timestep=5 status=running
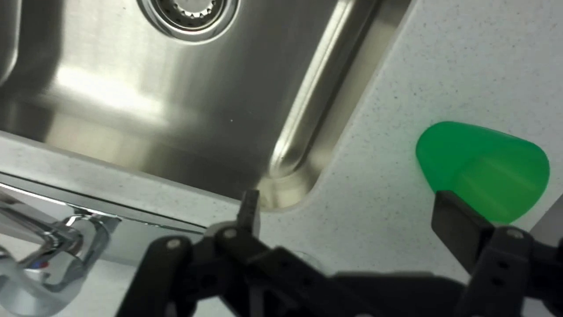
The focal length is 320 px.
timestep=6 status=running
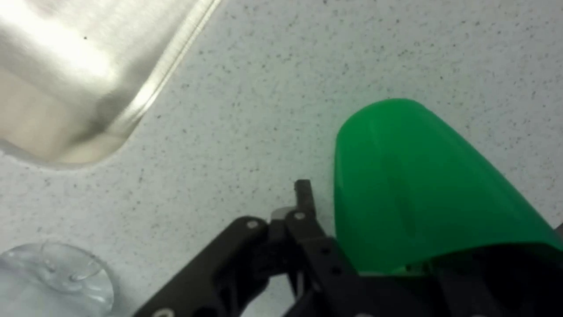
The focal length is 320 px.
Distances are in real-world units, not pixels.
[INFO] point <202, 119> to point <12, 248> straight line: 5.6 inches
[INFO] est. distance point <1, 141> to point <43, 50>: 2.4 inches
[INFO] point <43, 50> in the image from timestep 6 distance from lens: 6.1 inches
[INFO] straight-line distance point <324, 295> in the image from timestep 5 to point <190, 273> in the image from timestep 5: 2.0 inches
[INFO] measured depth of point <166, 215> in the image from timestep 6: 7.6 inches
